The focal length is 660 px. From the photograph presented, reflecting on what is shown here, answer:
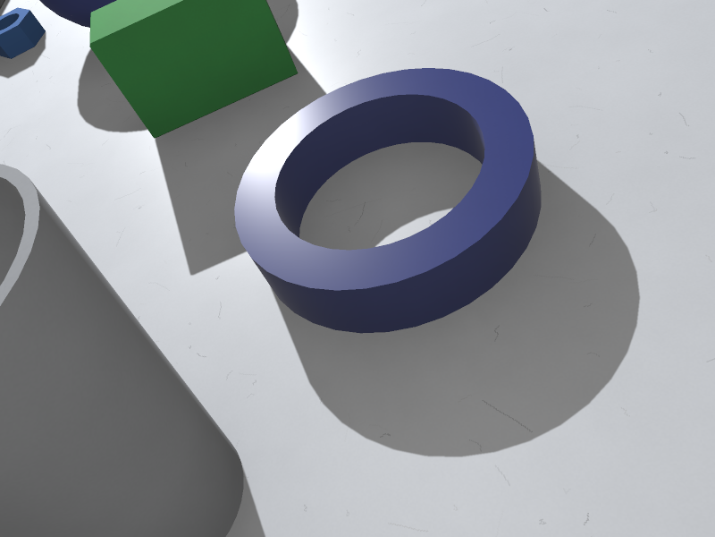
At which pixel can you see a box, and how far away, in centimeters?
(189, 55), 30.8 centimeters

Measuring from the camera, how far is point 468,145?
0.823ft

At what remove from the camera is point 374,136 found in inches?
10.57

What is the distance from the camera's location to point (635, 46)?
0.866ft

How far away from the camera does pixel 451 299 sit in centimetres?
20.7

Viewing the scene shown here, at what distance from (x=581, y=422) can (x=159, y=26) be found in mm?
241

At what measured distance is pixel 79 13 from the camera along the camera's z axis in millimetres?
381

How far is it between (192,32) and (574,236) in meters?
0.19

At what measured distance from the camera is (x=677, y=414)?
171 mm

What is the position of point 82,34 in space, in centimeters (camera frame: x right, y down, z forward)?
(-18.4, -15.7, 44.4)

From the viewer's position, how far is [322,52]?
0.34m

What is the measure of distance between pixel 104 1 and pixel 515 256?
286mm

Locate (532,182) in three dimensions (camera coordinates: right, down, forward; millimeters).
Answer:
(56, -28, 211)

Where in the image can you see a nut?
(19, 32)

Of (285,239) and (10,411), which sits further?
(285,239)

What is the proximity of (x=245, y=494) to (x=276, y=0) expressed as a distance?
29.4cm

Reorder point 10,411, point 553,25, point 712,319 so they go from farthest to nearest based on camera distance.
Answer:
point 553,25, point 712,319, point 10,411

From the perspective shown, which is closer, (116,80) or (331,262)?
(331,262)

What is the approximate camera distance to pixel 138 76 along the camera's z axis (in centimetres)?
30.8
